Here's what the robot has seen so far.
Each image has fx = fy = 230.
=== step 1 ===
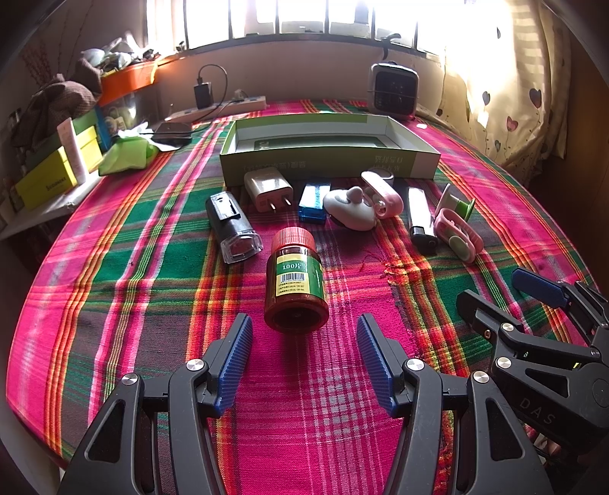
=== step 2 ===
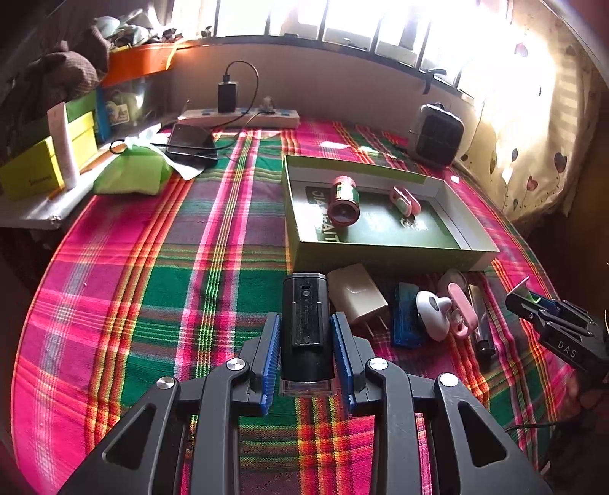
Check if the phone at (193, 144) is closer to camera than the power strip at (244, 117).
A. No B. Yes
B

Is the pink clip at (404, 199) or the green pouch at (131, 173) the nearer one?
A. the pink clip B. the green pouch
B

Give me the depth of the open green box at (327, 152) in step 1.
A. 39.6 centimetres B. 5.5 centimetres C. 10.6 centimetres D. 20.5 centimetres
D

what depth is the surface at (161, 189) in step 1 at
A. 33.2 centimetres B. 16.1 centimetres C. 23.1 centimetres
C

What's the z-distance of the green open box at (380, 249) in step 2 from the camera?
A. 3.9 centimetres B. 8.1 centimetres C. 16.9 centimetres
C

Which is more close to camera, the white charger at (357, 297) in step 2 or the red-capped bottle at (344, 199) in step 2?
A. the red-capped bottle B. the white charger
B

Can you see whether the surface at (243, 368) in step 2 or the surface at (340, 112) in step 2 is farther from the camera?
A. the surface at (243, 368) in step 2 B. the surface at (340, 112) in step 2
B

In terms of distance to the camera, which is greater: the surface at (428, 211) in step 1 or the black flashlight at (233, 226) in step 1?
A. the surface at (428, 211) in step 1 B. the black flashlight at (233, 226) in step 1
A

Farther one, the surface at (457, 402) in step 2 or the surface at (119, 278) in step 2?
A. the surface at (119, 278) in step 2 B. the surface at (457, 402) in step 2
A

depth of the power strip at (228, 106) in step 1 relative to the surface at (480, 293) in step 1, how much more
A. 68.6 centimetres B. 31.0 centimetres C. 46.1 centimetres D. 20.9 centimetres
B

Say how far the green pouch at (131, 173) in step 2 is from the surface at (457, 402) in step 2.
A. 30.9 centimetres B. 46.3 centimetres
A

